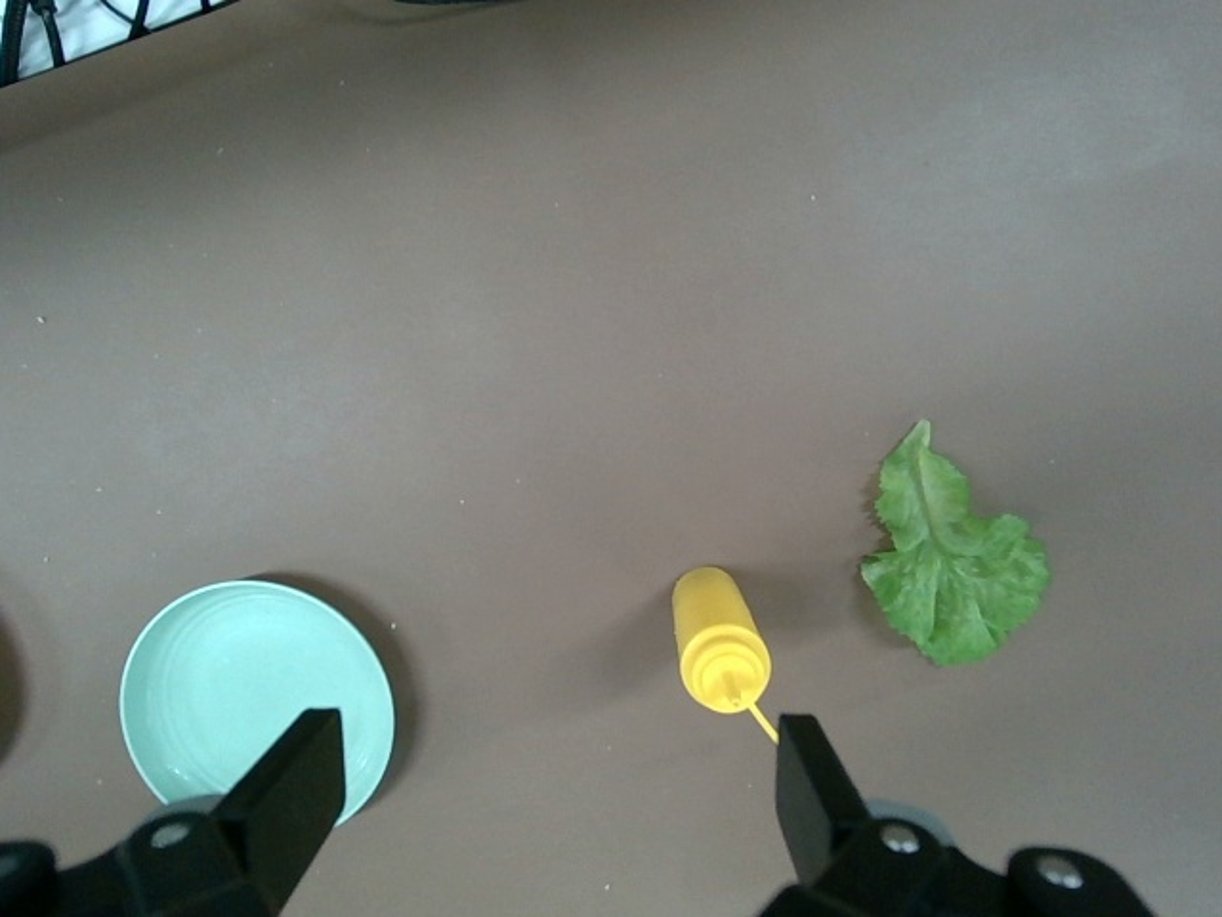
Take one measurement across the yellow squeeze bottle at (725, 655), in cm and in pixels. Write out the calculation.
Actual size ≈ 4.5 cm
Opposite edges: (681, 661), (766, 650)
Apparent size = sqrt((766 - 681)^2 + (661 - 650)^2) = 86 px
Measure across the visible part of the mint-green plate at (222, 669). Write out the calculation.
Actual size ≈ 19.5 cm
Opposite edges: (123, 681), (393, 713)
Apparent size = sqrt((393 - 123)^2 + (713 - 681)^2) = 272 px
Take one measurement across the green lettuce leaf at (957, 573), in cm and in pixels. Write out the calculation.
Actual size ≈ 13.5 cm
Opposite edges: (881, 493), (1012, 630)
Apparent size = sqrt((1012 - 881)^2 + (630 - 493)^2) = 190 px
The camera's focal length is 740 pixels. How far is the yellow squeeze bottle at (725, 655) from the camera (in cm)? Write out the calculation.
Distance = focal length * actual size / apparent size = 740 * 4.5 / 86 = 38.7 cm
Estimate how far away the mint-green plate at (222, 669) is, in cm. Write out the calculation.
Distance = focal length * actual size / apparent size = 740 * 19.5 / 272 = 53.1 cm
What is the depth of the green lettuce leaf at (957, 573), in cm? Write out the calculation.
Distance = focal length * actual size / apparent size = 740 * 13.5 / 190 = 52.6 cm
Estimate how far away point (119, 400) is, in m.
0.524
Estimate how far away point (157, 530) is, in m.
0.534
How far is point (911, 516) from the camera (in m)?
0.506
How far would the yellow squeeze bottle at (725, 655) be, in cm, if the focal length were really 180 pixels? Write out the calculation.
Distance = focal length * actual size / apparent size = 180 * 4.5 / 86 = 9.4 cm
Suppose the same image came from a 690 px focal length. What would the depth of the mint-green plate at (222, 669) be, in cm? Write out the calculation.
Distance = focal length * actual size / apparent size = 690 * 19.5 / 272 = 49.5 cm
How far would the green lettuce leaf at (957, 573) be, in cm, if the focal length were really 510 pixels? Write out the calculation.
Distance = focal length * actual size / apparent size = 510 * 13.5 / 190 = 36.2 cm
